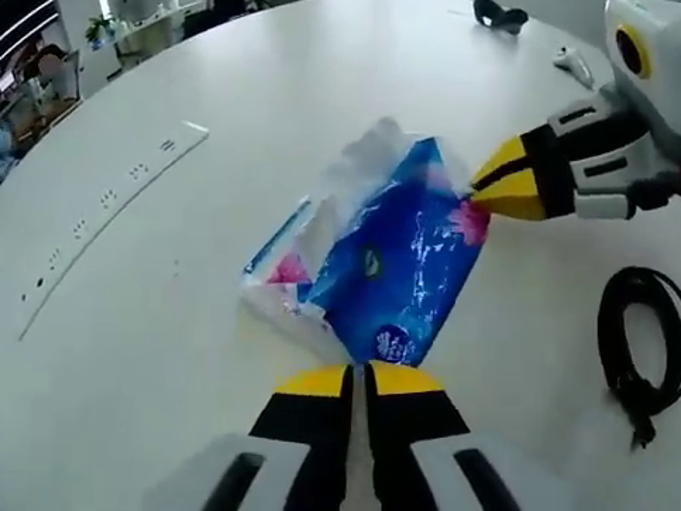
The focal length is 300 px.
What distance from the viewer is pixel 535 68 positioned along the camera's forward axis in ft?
1.211

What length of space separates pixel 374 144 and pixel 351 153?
0.017 meters

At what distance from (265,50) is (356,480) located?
1.854 feet

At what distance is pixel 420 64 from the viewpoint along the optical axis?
13.50 inches

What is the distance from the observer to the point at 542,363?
12.9 centimetres

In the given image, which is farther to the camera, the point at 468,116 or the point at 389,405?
the point at 468,116

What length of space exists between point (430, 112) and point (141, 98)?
45.2cm

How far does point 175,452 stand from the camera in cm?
11.4

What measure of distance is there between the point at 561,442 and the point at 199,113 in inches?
17.07

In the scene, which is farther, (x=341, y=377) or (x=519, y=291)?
(x=519, y=291)

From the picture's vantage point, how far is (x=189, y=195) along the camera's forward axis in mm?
215

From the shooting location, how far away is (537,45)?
0.479 metres

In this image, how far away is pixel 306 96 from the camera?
29.2 centimetres

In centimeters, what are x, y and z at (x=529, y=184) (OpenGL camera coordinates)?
(10.2, 3.7, -13.5)

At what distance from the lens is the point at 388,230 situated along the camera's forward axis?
0.514 ft

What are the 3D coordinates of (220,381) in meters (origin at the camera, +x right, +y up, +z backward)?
(-0.062, -0.066, -0.137)

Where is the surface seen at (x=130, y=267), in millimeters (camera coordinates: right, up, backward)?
(-154, -11, -179)

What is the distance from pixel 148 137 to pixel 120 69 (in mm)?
4662

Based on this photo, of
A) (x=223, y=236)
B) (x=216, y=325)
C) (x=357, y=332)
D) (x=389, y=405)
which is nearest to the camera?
(x=389, y=405)

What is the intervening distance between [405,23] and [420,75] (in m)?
0.338

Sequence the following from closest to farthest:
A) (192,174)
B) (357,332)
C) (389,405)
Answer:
(389,405) → (357,332) → (192,174)

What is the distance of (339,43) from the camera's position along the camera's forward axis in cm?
40.9

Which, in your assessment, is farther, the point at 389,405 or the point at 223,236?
the point at 223,236
